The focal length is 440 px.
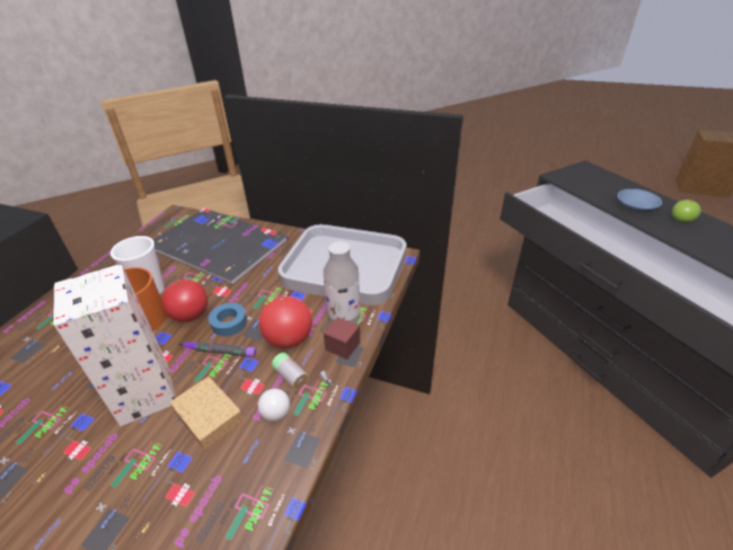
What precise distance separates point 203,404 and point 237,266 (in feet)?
0.996

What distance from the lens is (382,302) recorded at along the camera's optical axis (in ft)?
2.409

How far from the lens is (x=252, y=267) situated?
81.2cm

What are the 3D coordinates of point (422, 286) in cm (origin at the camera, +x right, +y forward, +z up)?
(15.7, 128.1, -3.4)

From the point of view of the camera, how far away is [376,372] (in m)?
1.600

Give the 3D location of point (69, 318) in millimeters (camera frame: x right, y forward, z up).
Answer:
(-310, 448, -45)

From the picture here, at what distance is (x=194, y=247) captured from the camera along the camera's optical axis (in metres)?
0.851

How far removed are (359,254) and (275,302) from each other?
24.6 centimetres

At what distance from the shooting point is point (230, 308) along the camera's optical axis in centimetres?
70.2

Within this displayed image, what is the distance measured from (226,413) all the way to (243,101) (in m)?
0.841

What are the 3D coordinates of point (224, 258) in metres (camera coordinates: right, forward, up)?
(-0.267, 0.820, 0.031)

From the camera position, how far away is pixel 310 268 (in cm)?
80.4

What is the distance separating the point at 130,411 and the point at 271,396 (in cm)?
18.5

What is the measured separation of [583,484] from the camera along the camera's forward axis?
1.327 m

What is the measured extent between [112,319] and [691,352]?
4.631 ft

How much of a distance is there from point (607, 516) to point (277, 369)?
3.780 feet

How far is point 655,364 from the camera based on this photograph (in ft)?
4.491

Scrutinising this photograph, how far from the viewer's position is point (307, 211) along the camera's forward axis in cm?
125.5
